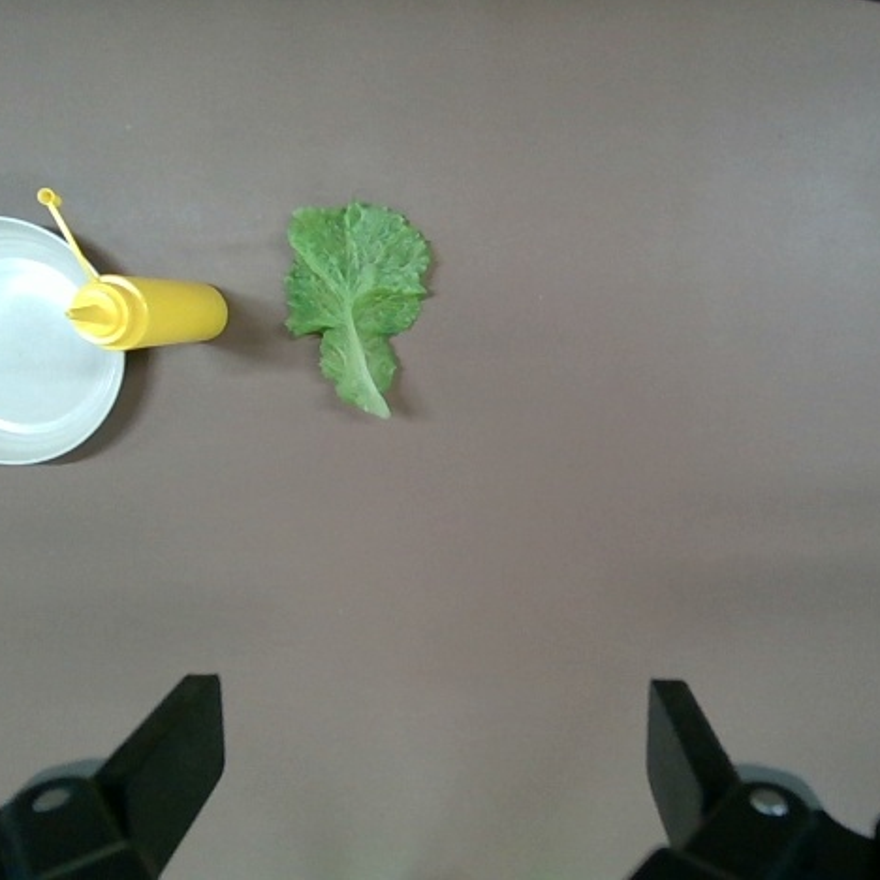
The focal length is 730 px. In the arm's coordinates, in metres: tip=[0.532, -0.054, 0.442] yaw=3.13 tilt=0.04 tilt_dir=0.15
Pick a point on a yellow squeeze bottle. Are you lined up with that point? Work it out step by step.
Yellow squeeze bottle: pixel (119, 311)
Where the gripper would land: (492, 438)
Gap right in the image ≈ -0.225 m
Gap up in the image ≈ 0.102 m
Image right, in the arm's axes = (cos(yaw), sin(yaw)) = (cos(3.13), sin(3.13)) = (-1.000, 0.012)
Image up, in the arm's axes = (-sin(yaw), cos(yaw)) = (-0.012, -1.000)
Move = gap right · image right + gap up · image up = -0.225 · (-1.000, 0.012) + 0.102 · (-0.012, -1.000) = (0.224, -0.105) m
New position = tip + move = (0.532, -0.054) + (0.224, -0.105) = (0.756, -0.159) m
Distance to move = √(0.224² + (-0.105)²) = 0.247 m
Lined up (within 0.02 m)? 0.247 ≥ 0.02, so no
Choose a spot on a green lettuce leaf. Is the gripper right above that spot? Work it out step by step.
Green lettuce leaf: pixel (354, 286)
Where the gripper would land: (492, 438)
Gap right in the image ≈ -0.105 m
Gap up in the image ≈ 0.125 m
Image right, in the arm's axes = (cos(yaw), sin(yaw)) = (cos(3.13), sin(3.13)) = (-1.000, 0.012)
Image up, in the arm's axes = (-sin(yaw), cos(yaw)) = (-0.012, -1.000)
Move = gap right · image right + gap up · image up = -0.105 · (-1.000, 0.012) + 0.125 · (-0.012, -1.000) = (0.103, -0.126) m
New position = tip + move = (0.532, -0.054) + (0.103, -0.126) = (0.635, -0.180) m
Distance to move = √(0.103² + (-0.126)²) = 0.163 m
Lined up (within 0.02 m)? 0.163 ≥ 0.02, so no
